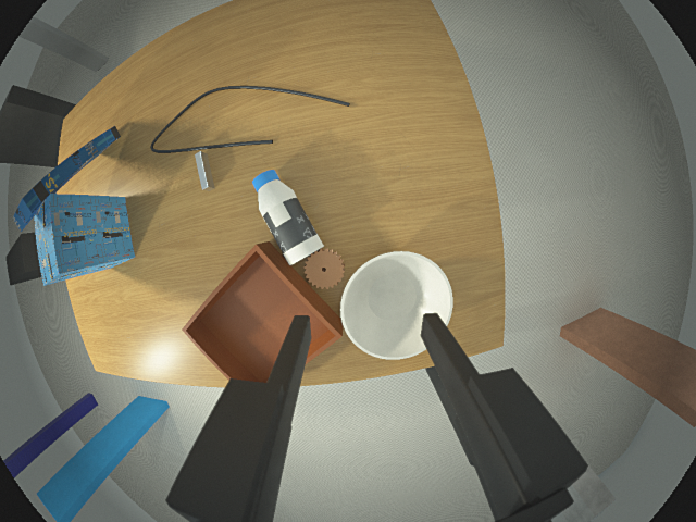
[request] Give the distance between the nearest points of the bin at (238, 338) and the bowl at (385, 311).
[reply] Approximately 7 mm.
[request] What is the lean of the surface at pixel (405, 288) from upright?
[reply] Approximately 90°.
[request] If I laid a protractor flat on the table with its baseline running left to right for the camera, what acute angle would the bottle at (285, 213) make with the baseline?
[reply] Approximately 61°.
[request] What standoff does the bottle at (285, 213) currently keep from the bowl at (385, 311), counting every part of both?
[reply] Approximately 45 mm.
